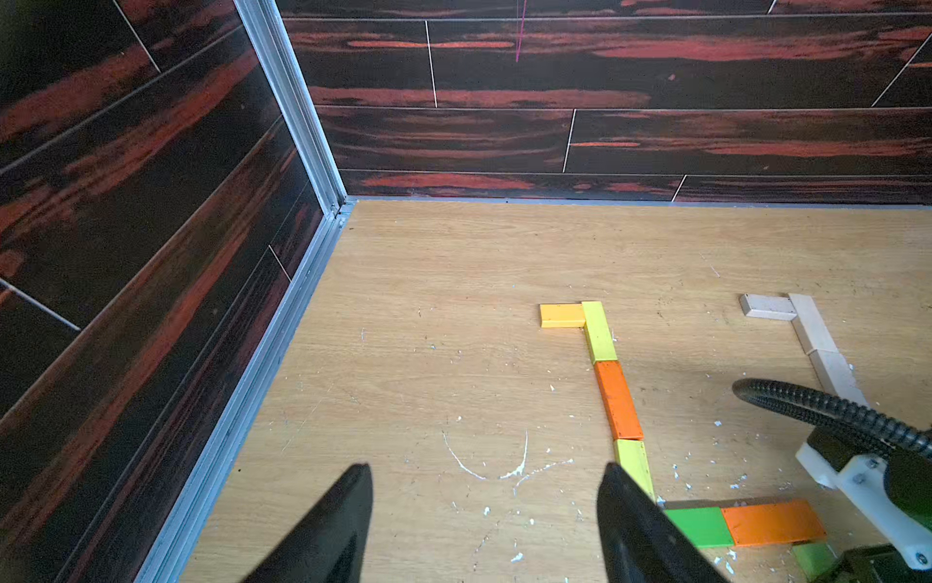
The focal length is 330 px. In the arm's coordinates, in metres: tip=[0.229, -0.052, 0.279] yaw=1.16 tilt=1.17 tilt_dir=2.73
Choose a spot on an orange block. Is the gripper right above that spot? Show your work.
Orange block: at (613, 385)
Where the gripper would land: (477, 554)
Error right in the image ≈ 0.162 m
Error up in the image ≈ 0.151 m
Image right, in the arm's axes = (cos(yaw), sin(yaw)) = (cos(1.16), sin(1.16)) = (0.399, 0.917)
Image up, in the arm's axes = (-sin(yaw), cos(yaw)) = (-0.917, 0.399)
Move = error right × image right + error up × image up = 0.162 × (0.399, 0.917) + 0.151 × (-0.917, 0.399) = (-0.074, 0.209) m
Target = tip + move = (0.229, -0.052) + (-0.074, 0.209) = (0.155, 0.157) m
Distance to move = √((-0.074)² + 0.209²) = 0.222 m
Lined up (within 0.02 m)? 0.222 ≥ 0.02, so no
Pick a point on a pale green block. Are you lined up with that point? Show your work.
Pale green block: at (597, 324)
Where the gripper would land: (477, 554)
Error right in the image ≈ 0.161 m
Error up in the image ≈ 0.233 m
Image right, in the arm's axes = (cos(yaw), sin(yaw)) = (cos(1.16), sin(1.16)) = (0.399, 0.917)
Image up, in the arm's axes = (-sin(yaw), cos(yaw)) = (-0.917, 0.399)
Move = error right × image right + error up × image up = 0.161 × (0.399, 0.917) + 0.233 × (-0.917, 0.399) = (-0.149, 0.241) m
Target = tip + move = (0.229, -0.052) + (-0.149, 0.241) = (0.080, 0.189) m
Distance to move = √((-0.149)² + 0.241²) = 0.283 m
Lined up (within 0.02 m)? 0.283 ≥ 0.02, so no
